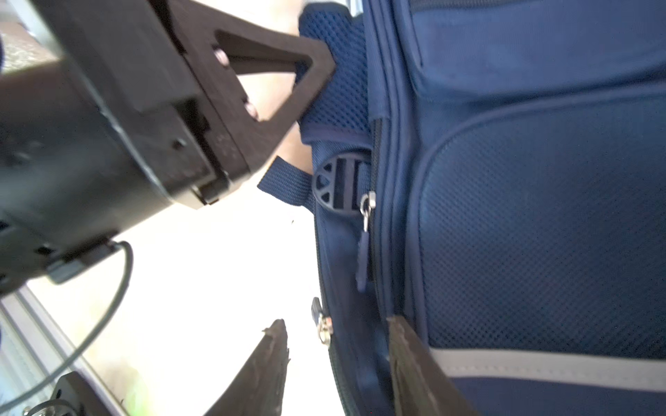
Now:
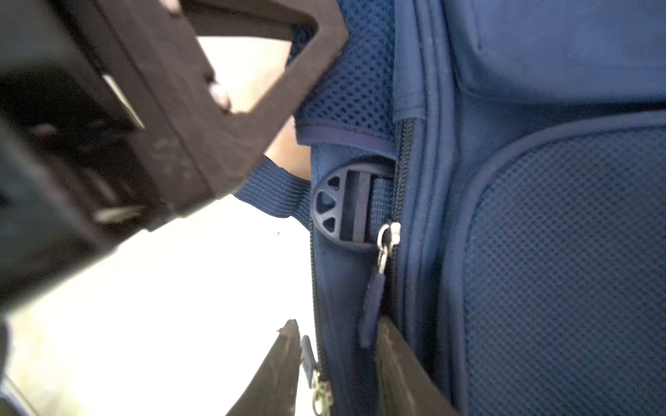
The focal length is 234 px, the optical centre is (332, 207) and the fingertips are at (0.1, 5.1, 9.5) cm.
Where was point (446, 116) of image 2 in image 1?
[403, 114]
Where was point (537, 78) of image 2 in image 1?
[463, 82]
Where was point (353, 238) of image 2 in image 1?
[343, 207]
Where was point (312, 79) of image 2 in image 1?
[309, 97]
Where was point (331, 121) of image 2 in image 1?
[324, 125]
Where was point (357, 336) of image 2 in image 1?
[355, 282]
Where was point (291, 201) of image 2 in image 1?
[302, 192]
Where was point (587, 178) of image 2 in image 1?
[502, 148]
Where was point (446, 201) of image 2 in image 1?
[408, 174]
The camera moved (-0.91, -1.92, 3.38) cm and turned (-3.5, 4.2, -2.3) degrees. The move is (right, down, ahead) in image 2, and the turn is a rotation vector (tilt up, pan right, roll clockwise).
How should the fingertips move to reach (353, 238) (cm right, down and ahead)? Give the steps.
Same point in image 1: (343, 207)
Lens distortion: small
Without the rotation = (343, 207) rotated by (3.5, -4.2, 2.3) degrees = (326, 193)
Shift in y = 193 - 238 = -45 px
Pixels from centre = 193 - 207 = -14 px
Depth = (focal length · move down - pixels from centre · move ahead) / shift = (234 · (-1.92) - (-14) · 3.38) / (-45) = (-449.28 - (-47.32)) / (-45) = -401.96 / (-45) = 8.9 cm
Right of the camera = (x - centre x) · depth / focal length = (353 - 332) · 8.9 / 234 = 0.8 cm
Down from the camera = (y - centre y) · depth / focal length = (238 - 207) · 8.9 / 234 = 1.2 cm
Offset = (right, down, depth) - fingertips = (0.8, 1.2, 8.9) - (0.1, 5.1, 9.5) = (0.7, -3.9, -0.6) cm
Would the fingertips close on that exact spot? no
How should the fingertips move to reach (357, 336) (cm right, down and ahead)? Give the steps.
Same point in image 1: (355, 282)
Lens distortion: small
Without the rotation = (355, 282) rotated by (3.5, -4.2, 2.3) degrees = (335, 267)
Shift in y = 267 - 336 = -69 px
Pixels from centre = 267 - 207 = 60 px
Depth = (focal length · move down - pixels from centre · move ahead) / shift = (234 · (-1.92) - 60 · 3.38) / (-69) = (-449.28 - 202.8) / (-69) = -652.08 / (-69) = 9.5 cm
Right of the camera ≈ 1.0 cm
Down from the camera ≈ 4.9 cm
Offset = (right, down, depth) - fingertips = (1.0, 4.9, 9.5) - (0.1, 5.1, 9.5) = (0.9, -0.2, 0.0) cm
Would the fingertips close on that exact spot? yes
